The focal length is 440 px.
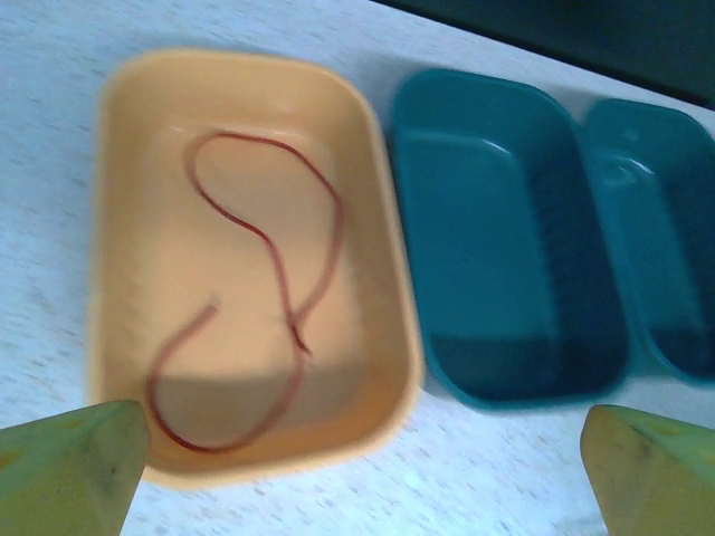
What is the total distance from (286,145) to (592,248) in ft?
0.798

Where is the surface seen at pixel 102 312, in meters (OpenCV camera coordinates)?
(-0.119, 0.021, 0.201)

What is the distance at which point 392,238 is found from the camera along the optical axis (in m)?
0.260

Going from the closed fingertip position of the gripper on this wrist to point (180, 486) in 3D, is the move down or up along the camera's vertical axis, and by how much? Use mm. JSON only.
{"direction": "down", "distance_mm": 62}

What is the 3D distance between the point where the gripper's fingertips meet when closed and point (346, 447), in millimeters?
138

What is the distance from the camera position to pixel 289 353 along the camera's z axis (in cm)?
28.1

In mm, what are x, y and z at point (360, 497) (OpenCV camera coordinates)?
(2, 144, 270)

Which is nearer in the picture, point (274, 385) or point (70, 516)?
point (70, 516)

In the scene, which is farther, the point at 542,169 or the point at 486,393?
the point at 542,169

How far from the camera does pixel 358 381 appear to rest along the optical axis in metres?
0.287

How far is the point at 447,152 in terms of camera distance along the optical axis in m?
0.375

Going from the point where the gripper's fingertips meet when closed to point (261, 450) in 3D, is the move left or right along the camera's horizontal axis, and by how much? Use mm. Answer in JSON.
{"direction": "left", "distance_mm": 54}

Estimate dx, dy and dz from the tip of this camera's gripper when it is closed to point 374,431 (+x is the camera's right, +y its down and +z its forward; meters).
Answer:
(0.008, 0.052, 0.134)

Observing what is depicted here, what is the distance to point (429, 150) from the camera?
370 millimetres

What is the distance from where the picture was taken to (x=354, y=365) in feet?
0.951

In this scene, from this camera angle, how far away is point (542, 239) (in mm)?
368

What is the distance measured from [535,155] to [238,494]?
0.345m

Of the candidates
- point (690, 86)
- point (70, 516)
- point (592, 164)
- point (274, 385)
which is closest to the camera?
point (70, 516)

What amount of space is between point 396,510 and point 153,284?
20.9 centimetres

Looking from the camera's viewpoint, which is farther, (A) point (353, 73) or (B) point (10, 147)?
(A) point (353, 73)

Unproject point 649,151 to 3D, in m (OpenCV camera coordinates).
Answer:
(0.290, -0.115, 0.427)

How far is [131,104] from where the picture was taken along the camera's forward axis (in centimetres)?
25.6

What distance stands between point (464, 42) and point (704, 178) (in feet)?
0.863

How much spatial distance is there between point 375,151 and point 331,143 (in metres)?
0.060

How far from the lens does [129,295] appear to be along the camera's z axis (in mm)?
247

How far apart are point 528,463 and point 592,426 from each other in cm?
25.8

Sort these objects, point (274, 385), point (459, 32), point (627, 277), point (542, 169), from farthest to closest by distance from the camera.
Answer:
point (459, 32)
point (542, 169)
point (627, 277)
point (274, 385)
